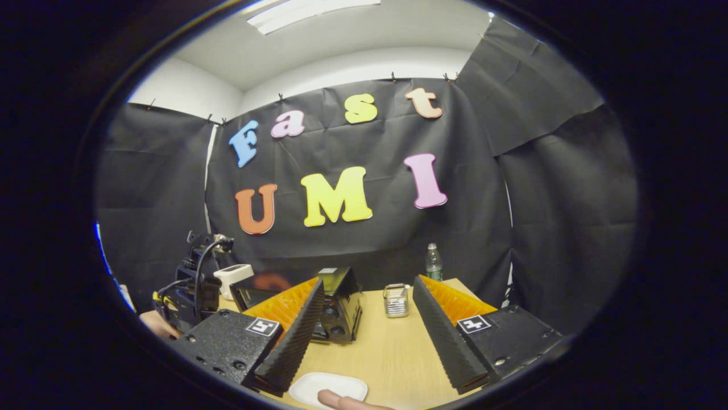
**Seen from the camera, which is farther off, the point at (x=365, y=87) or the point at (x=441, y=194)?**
Farther: the point at (x=365, y=87)

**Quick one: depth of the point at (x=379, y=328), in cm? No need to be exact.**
The camera is 42 cm from the point at (x=379, y=328).

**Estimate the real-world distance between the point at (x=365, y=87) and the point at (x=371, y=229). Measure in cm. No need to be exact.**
Close to 112 cm.

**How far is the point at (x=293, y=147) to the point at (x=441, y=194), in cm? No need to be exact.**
It comes to 89 cm.

